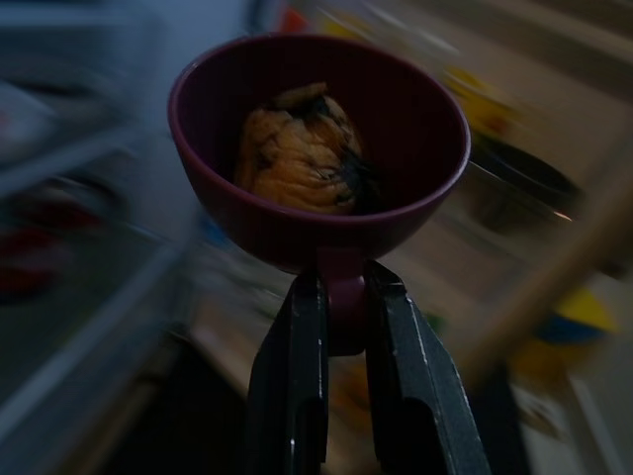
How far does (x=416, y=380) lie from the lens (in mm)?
67

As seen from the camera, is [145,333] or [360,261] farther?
[145,333]

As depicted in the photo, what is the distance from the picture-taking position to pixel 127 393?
77.5 centimetres

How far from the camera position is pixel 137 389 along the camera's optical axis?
0.787 metres

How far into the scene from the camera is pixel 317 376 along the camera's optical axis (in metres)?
0.068

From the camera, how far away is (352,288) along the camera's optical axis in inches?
3.81

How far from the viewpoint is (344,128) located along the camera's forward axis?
0.538 ft

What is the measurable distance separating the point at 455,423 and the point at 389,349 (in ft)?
0.052

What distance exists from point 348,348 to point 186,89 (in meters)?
0.101

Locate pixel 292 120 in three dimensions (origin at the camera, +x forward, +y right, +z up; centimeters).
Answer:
(15.7, -1.1, 4.5)

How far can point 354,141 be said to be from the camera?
168mm

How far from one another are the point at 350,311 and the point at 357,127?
0.112m

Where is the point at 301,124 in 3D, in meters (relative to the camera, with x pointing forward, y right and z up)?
(0.158, -0.007, 0.044)

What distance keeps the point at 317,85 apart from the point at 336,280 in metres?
0.100

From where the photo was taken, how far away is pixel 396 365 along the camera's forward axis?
70mm

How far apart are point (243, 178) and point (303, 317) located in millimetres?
93

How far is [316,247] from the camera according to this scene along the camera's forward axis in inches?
4.33

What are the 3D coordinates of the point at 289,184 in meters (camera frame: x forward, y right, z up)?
(0.148, -0.011, 0.019)

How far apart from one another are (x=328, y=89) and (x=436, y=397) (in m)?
0.145
